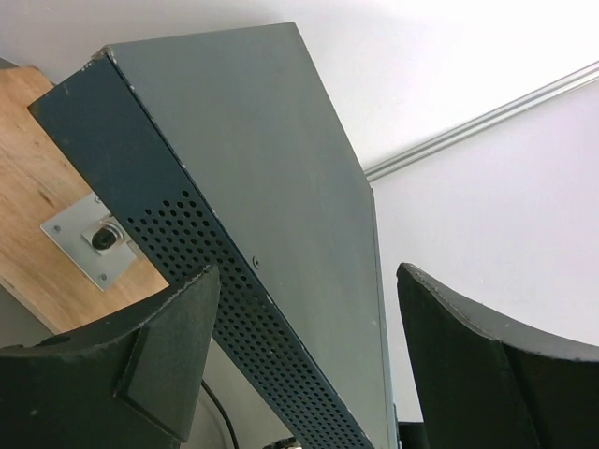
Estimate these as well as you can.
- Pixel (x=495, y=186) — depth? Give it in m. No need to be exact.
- 0.91 m
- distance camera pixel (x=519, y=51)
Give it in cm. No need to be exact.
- 77 cm
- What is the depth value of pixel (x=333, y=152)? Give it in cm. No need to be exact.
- 42 cm
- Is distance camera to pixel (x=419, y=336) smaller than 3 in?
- Nope
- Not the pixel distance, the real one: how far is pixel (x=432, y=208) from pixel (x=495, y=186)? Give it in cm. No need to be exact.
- 16 cm
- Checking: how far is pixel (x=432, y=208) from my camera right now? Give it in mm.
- 968 mm
